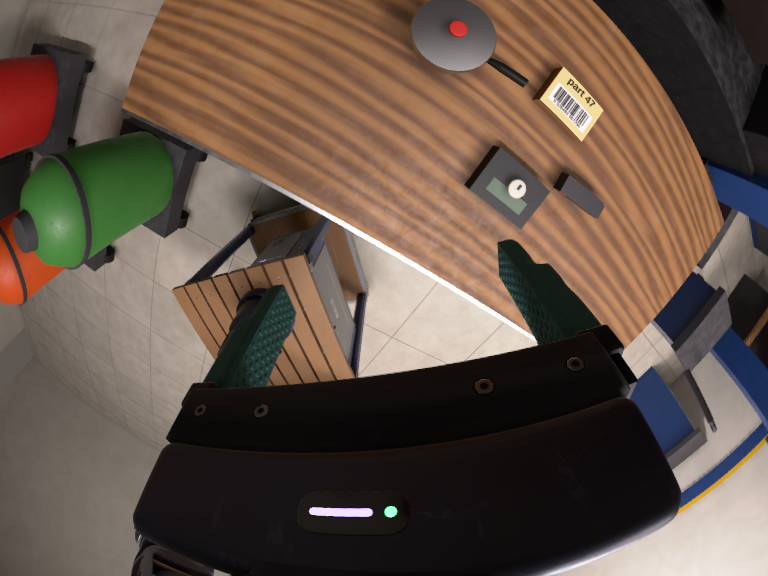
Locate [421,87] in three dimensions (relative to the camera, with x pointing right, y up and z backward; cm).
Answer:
(8.8, 47.1, -60.1)

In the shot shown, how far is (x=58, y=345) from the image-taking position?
2483 millimetres

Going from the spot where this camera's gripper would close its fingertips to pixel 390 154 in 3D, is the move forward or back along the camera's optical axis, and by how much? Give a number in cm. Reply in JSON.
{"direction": "forward", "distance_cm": 53.8}

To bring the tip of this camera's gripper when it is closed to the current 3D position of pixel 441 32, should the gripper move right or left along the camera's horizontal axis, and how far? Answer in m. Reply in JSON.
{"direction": "right", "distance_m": 0.108}

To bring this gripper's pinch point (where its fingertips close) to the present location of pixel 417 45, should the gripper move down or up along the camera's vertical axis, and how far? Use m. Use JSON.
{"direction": "up", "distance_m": 0.463}

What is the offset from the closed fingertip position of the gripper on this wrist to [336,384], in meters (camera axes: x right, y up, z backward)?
(-0.014, -0.027, 0.086)

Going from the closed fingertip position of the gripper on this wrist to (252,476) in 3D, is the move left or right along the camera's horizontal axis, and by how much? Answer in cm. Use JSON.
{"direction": "left", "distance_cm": 2.9}

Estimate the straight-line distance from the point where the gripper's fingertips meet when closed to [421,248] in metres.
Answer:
0.68

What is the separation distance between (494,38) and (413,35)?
0.537ft

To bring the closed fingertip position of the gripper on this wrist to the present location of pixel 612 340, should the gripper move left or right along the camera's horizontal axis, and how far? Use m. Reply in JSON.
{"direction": "right", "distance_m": 0.061}

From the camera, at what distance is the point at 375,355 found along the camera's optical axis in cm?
218.1

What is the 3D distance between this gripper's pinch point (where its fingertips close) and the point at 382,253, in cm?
161.9

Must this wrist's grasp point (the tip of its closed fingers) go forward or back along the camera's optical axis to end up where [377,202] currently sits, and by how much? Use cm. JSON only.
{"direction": "forward", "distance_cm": 60.3}

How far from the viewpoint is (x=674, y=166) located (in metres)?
0.62

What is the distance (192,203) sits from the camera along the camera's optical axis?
5.206ft

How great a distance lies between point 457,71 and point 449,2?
15.7 centimetres

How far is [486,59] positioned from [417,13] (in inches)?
6.48

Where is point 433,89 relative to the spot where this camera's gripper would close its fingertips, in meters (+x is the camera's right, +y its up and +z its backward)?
(0.113, 0.463, -0.450)

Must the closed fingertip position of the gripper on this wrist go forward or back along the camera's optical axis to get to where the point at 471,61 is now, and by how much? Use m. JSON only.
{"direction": "forward", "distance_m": 0.309}

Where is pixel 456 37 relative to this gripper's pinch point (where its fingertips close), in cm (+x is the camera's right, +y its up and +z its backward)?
(13.7, 48.1, -28.2)
